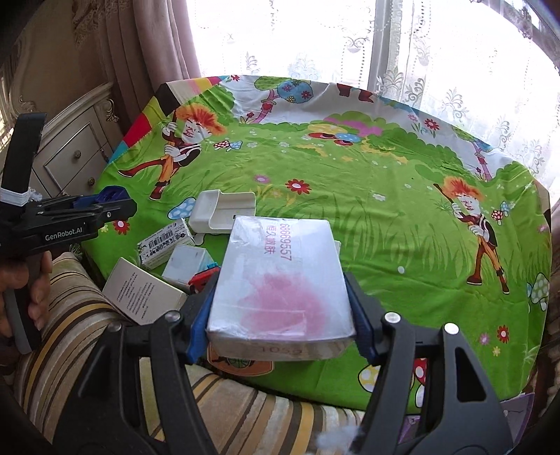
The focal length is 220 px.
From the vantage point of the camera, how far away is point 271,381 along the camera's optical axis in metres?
0.158

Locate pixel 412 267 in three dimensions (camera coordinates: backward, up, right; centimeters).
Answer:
(-23.1, -6.3, 16.2)

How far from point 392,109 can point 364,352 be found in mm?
583

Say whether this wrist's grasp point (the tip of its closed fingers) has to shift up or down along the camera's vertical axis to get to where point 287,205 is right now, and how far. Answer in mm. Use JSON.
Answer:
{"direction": "up", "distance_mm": 53}

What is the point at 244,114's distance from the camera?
0.496 metres

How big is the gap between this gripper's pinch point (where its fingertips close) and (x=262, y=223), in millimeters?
35

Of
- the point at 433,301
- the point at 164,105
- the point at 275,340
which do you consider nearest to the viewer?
the point at 275,340

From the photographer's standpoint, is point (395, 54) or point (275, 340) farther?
point (395, 54)

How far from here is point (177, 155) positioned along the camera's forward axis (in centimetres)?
38.8

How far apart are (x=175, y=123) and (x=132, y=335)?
0.451m

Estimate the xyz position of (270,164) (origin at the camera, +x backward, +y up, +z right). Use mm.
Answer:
(-365, 92, -24)

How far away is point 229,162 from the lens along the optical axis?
1.215 feet

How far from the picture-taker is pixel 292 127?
0.461 meters

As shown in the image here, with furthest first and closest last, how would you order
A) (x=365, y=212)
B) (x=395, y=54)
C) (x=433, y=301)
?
(x=395, y=54) > (x=365, y=212) > (x=433, y=301)

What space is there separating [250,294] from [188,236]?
0.175 meters

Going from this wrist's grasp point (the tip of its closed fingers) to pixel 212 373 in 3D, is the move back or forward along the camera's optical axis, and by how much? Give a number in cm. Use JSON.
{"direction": "forward", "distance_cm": 1.9}

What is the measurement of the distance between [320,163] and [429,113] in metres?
0.421

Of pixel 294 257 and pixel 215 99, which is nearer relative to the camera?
pixel 294 257

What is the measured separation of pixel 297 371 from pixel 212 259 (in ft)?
0.484

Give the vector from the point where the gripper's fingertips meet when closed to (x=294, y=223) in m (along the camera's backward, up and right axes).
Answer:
(-0.005, 0.033, 0.006)

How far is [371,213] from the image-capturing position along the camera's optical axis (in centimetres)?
28.8

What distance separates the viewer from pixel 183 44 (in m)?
0.444

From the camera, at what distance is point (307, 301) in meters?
0.091

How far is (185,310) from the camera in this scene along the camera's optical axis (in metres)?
0.079

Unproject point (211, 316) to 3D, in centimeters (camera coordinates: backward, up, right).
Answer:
(-8.4, -4.3, -3.2)

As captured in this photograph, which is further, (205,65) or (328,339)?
(205,65)

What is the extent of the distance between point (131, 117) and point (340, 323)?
0.798 metres
